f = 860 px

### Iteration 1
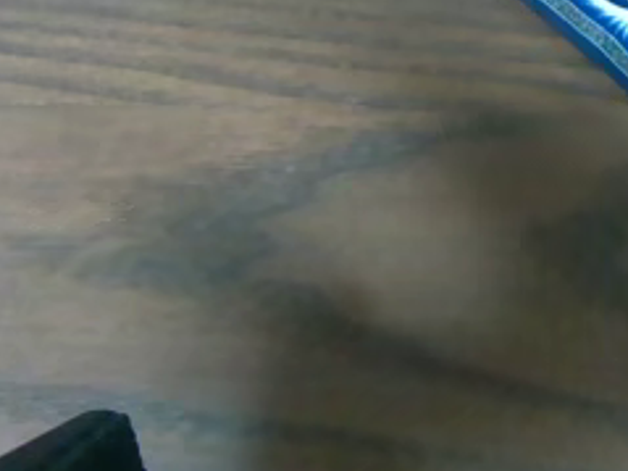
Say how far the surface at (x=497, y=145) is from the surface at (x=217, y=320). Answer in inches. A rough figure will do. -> 3
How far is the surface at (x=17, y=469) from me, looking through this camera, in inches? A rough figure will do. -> 4
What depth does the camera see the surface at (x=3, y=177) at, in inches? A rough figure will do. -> 9

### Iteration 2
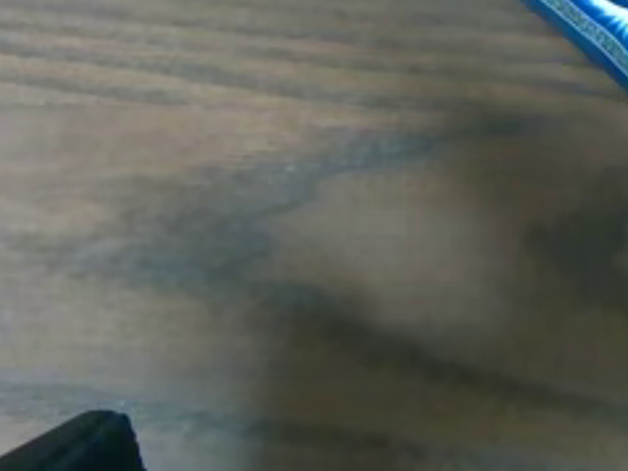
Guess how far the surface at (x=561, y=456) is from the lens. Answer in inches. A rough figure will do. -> 7

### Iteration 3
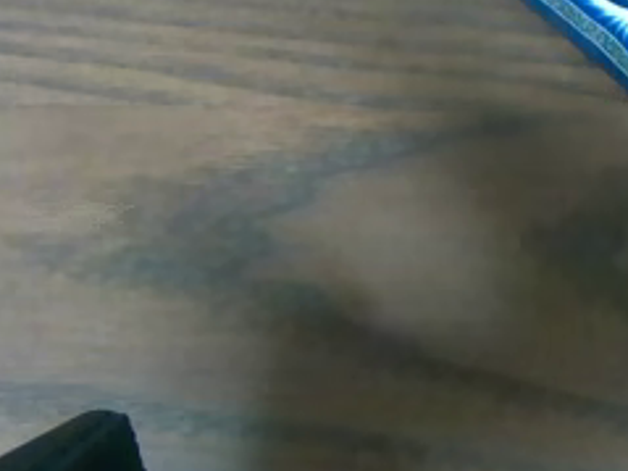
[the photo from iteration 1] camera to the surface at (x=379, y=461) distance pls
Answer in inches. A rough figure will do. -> 8
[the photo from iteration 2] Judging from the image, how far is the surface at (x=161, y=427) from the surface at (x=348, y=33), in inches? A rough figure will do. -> 4
